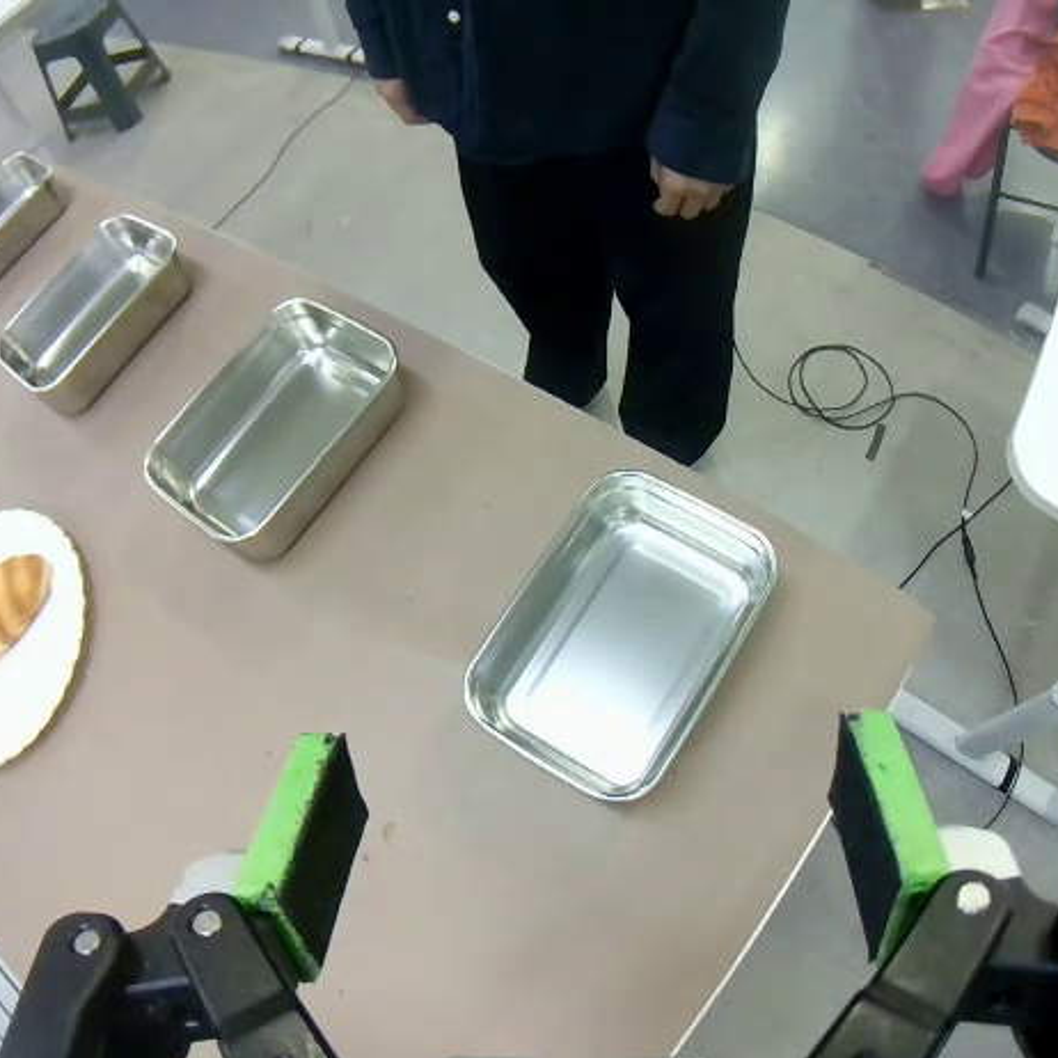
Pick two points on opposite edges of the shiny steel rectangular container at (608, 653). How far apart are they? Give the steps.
True size ≈ 13.0 cm
Edges: (532, 573), (713, 689)
Apparent size = √((713 − 532)² + (689 − 573)²) = 215 px
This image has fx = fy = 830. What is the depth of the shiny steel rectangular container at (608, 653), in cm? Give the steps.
Depth = focal length × true size / apparent size = 830 × 13.0 / 215 = 50.2 cm
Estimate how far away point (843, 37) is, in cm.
212.5
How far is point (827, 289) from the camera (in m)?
1.736
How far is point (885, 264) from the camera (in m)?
1.757
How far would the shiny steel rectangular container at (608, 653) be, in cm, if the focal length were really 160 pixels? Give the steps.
Depth = focal length × true size / apparent size = 160 × 13.0 / 215 = 9.7 cm
